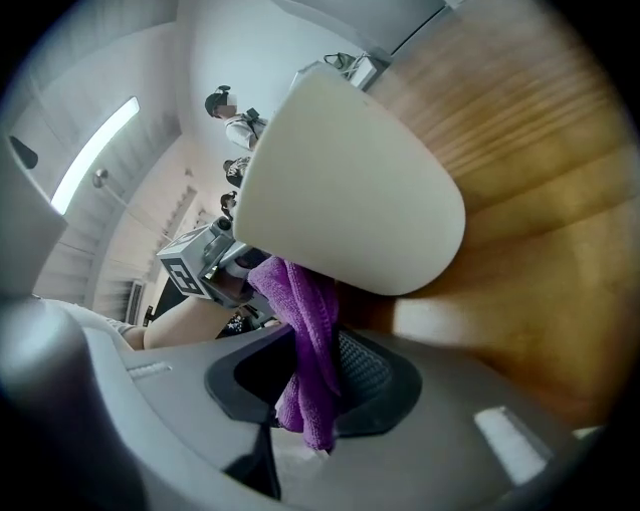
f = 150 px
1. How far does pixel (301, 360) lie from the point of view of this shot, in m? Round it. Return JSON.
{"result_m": 0.09}
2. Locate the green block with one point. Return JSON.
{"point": null}
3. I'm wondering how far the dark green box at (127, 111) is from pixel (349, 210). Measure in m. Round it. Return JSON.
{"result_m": null}
